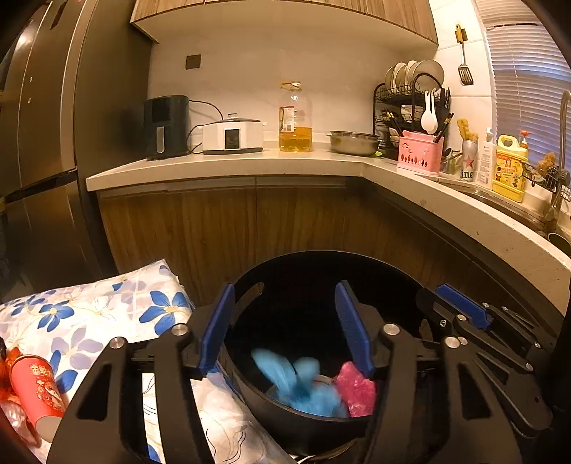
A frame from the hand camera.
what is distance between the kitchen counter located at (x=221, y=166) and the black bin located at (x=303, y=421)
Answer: 63.3 centimetres.
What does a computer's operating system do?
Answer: It manages the computer's hardware and lets other programs run on it.
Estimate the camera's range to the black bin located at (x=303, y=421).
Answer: 10.4 centimetres.
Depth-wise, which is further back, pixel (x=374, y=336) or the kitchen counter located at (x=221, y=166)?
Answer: The kitchen counter located at (x=221, y=166).
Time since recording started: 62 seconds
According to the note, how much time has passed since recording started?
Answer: 62 seconds
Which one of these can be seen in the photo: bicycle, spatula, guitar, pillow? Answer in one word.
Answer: Spatula
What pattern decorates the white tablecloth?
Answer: Blue flowers
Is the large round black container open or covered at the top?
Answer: The black container is open at the top.
